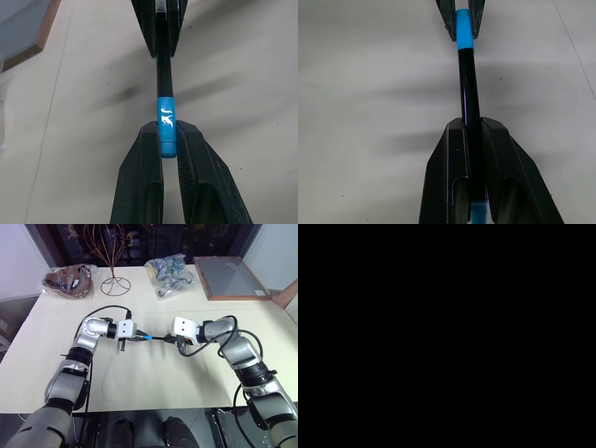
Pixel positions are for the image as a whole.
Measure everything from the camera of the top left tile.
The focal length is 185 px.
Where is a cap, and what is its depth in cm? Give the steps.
Pixel: (167, 123)
Edges: (166, 97), (167, 158)
Span in pixels = √((167 - 166)² + (158 - 97)²) = 61 px
Physical span ≈ 3.2 cm
Distance = focal length × physical span / span in pixels = 185 × 3.2 / 61 = 9.7 cm
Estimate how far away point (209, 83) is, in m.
0.173
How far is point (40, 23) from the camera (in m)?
0.441
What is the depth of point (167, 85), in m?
0.105
